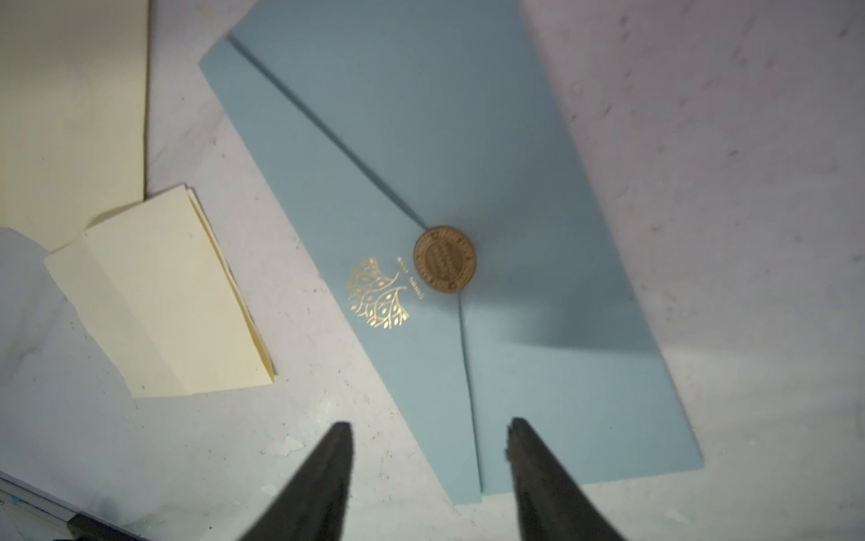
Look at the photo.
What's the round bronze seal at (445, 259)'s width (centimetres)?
2.6 cm.
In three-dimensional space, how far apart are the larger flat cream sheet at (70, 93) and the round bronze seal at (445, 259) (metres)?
0.203 m.
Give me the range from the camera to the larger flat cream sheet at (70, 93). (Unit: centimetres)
15.1 cm.
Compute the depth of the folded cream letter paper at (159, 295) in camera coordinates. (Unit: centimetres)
17.9 cm.
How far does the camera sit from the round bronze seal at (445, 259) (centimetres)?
12.3 cm.
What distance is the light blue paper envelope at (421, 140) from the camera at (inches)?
4.4 in.
